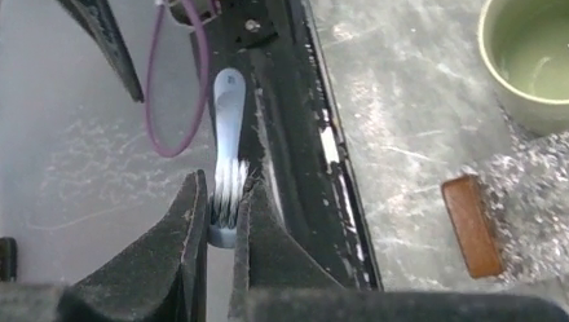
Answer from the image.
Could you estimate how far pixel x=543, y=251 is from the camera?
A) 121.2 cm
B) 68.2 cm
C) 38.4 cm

C) 38.4 cm

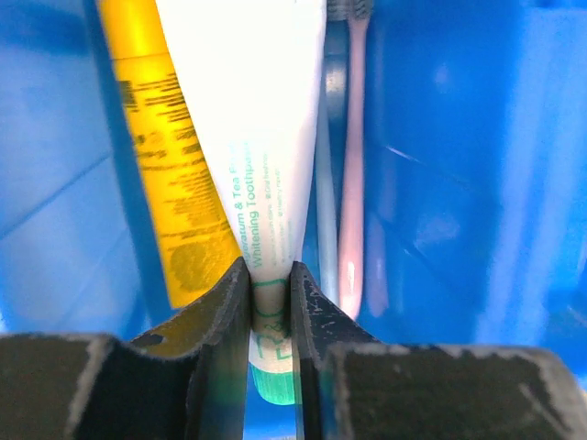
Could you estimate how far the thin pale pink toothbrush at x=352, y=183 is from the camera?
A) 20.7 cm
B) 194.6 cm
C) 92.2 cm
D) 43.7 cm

A) 20.7 cm

